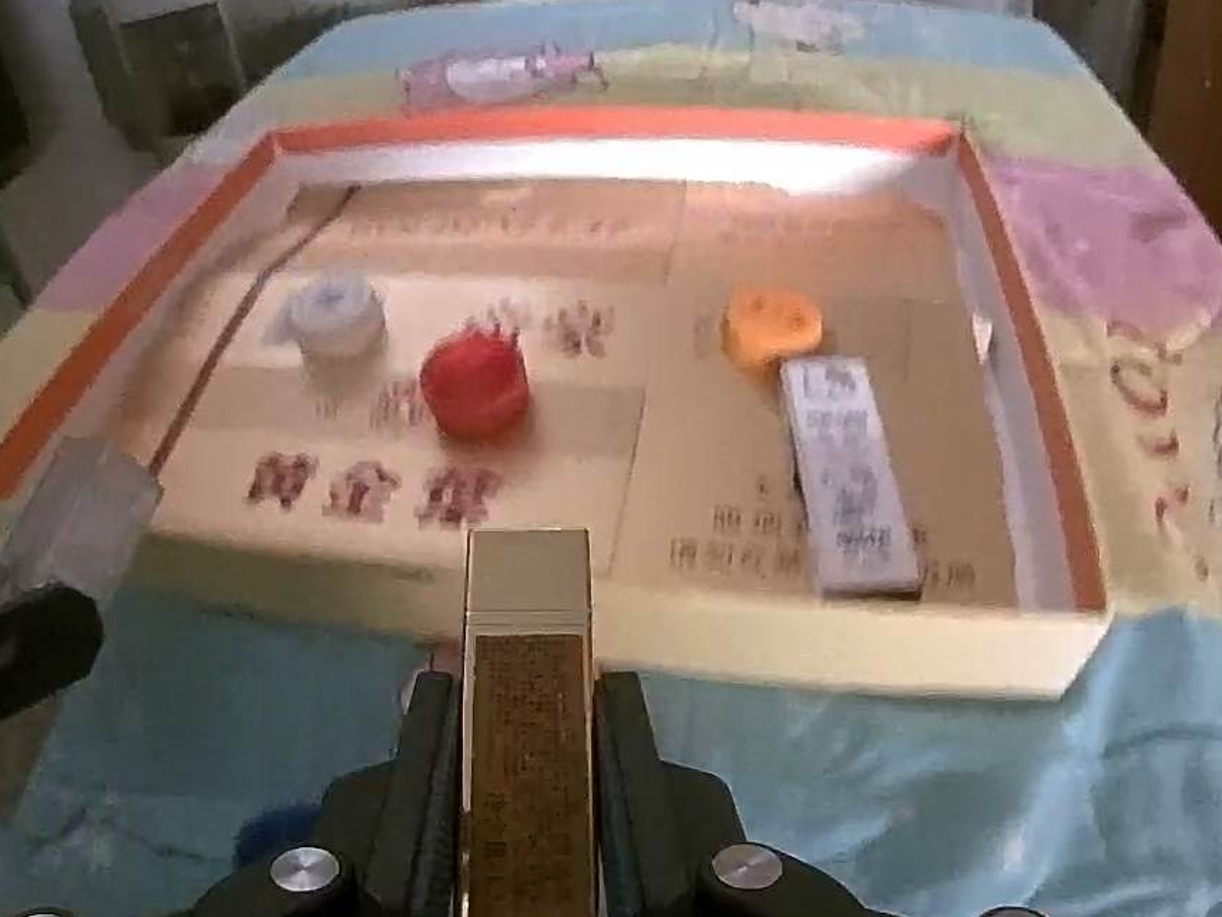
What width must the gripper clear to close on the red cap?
Roughly 2.9 centimeters.
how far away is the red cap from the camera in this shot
Roughly 24.9 centimeters.
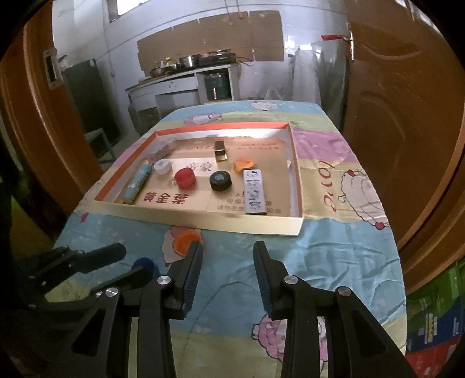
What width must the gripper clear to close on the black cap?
Roughly 2.8 centimeters.
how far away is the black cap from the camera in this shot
Roughly 24.2 centimeters.
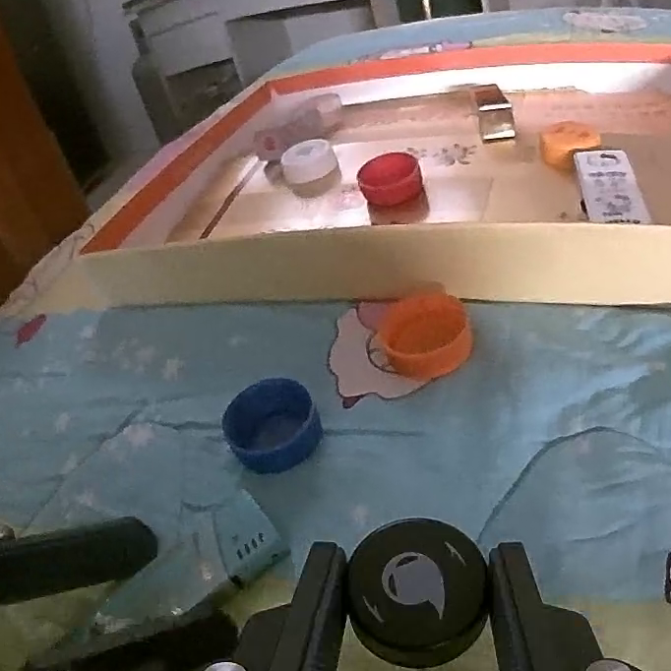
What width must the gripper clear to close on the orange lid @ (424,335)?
Roughly 2.9 centimeters.
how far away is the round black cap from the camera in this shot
Roughly 11.5 centimeters.
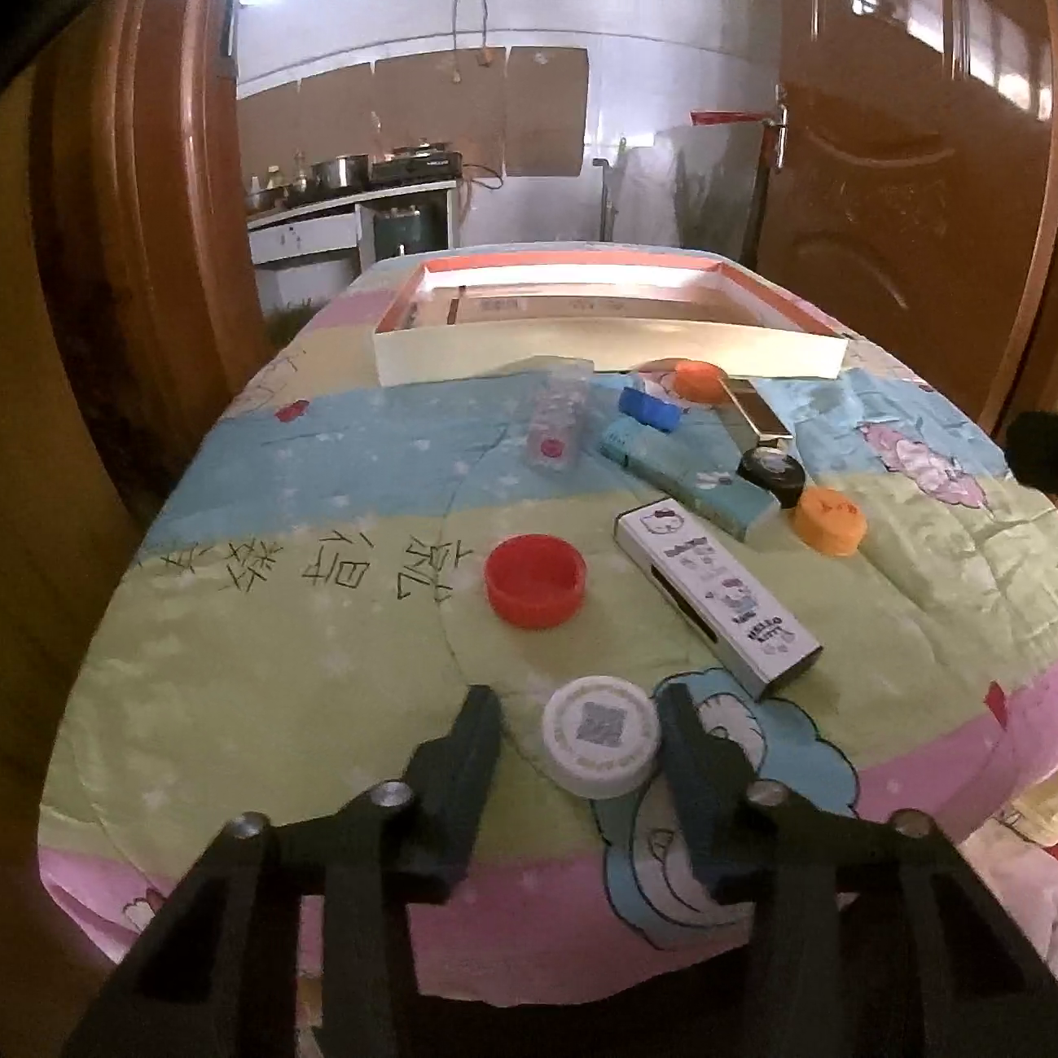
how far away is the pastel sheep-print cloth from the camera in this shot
Roughly 14.1 centimeters.
